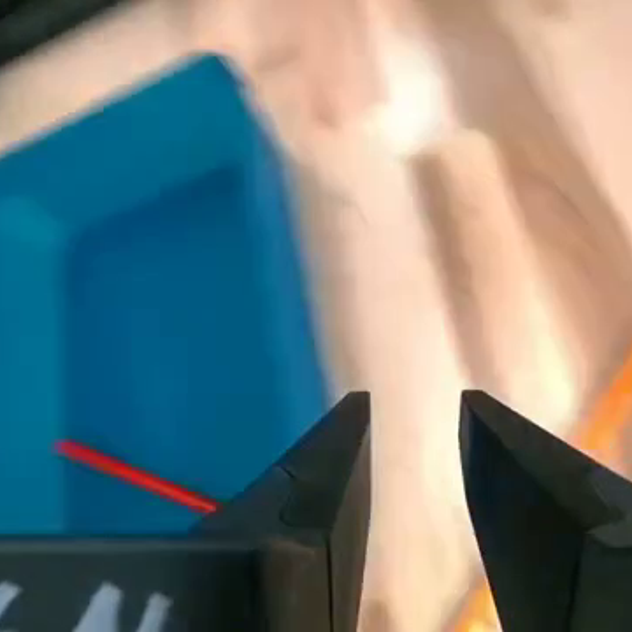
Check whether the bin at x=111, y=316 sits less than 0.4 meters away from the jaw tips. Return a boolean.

True

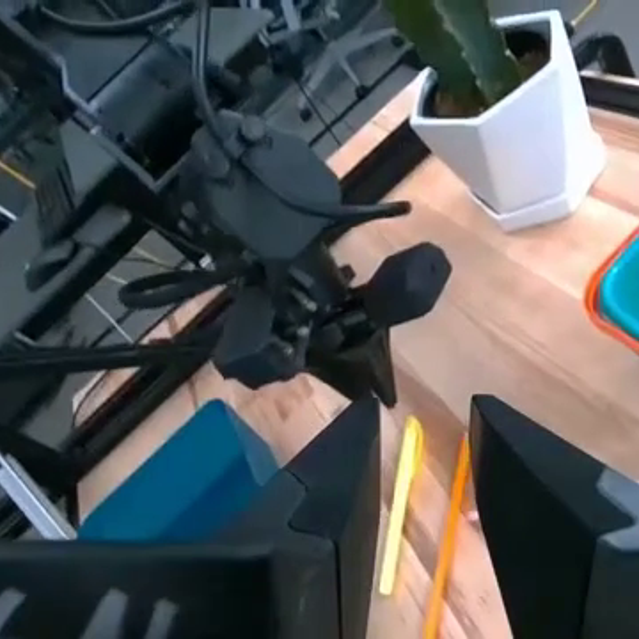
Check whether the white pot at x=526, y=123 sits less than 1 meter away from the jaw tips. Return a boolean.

True

